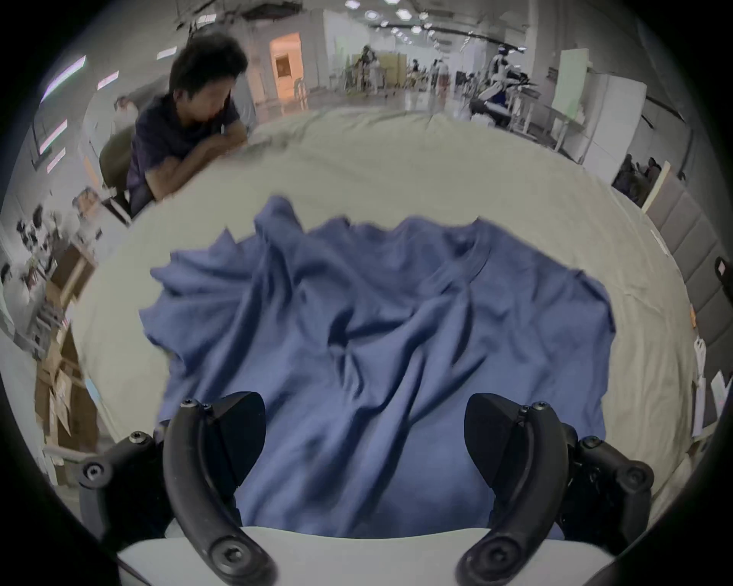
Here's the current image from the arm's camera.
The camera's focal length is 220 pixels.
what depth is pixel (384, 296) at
17.8 centimetres

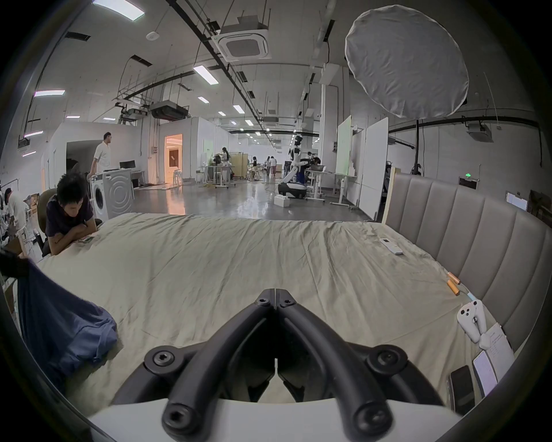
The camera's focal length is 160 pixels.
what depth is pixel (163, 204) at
321.8 centimetres

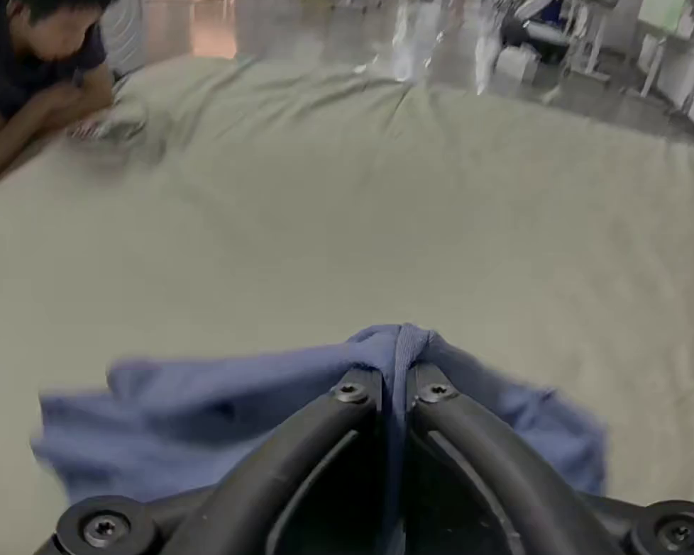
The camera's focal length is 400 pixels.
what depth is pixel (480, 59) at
305.3 centimetres

